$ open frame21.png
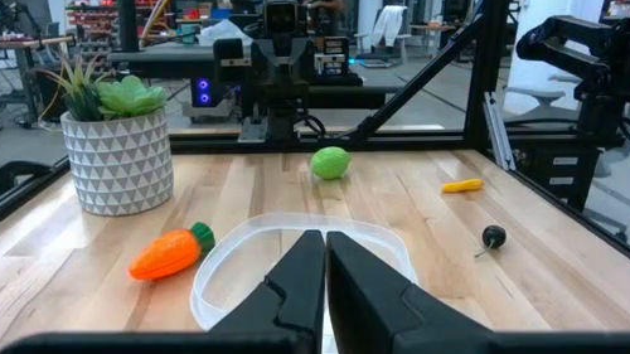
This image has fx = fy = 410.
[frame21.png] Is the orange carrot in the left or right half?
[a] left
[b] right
[a] left
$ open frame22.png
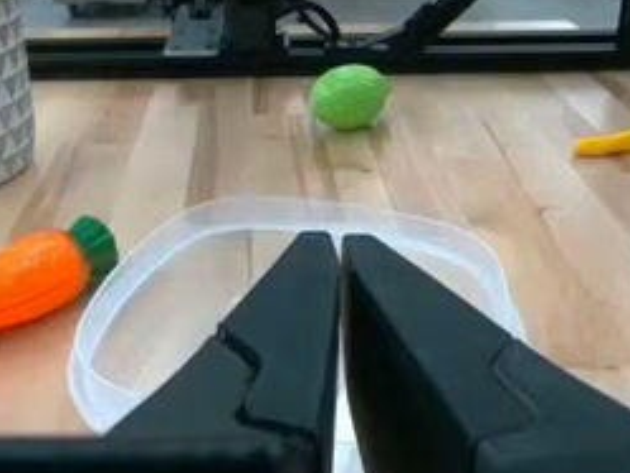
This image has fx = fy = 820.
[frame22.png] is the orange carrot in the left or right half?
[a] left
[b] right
[a] left
